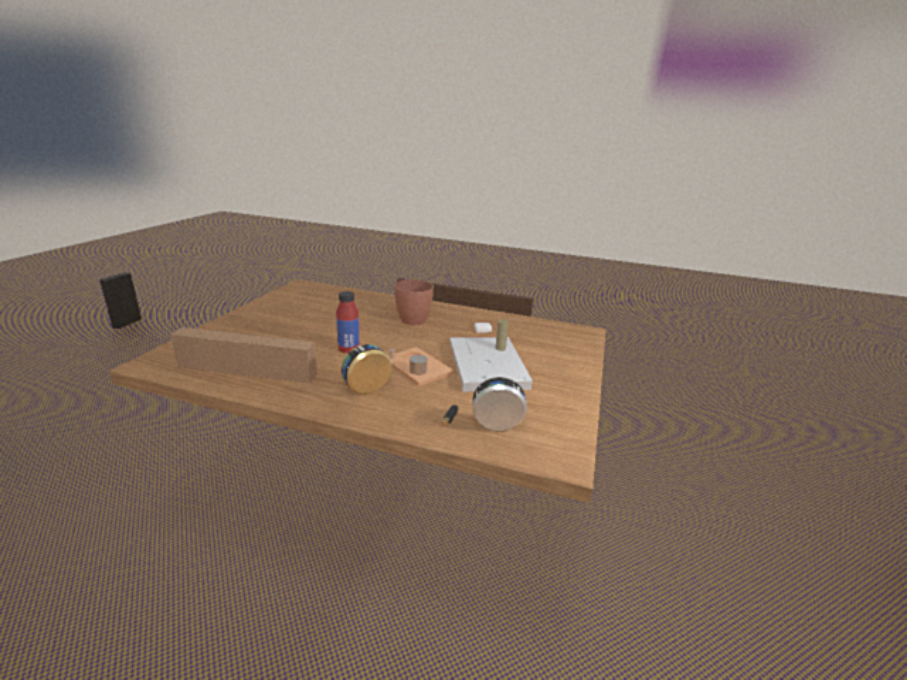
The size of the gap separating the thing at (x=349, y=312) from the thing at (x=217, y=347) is 3.8 inches.
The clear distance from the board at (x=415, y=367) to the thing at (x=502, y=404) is 5.5 inches.
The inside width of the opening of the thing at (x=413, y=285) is 3.4 inches.
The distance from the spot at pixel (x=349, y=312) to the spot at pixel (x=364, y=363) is 6.9 inches.
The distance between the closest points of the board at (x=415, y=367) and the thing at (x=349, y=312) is 2.7 inches.
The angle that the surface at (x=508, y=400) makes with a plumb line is 0 degrees.
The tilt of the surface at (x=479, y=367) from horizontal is 2 degrees.
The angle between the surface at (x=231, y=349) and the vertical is 1 degree.
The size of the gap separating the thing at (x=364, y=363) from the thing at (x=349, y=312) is 5.1 inches.
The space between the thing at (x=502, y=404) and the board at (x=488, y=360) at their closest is 3.4 inches.
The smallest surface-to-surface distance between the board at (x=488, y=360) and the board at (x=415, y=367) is 0.3 inches.
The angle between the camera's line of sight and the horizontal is 25 degrees.
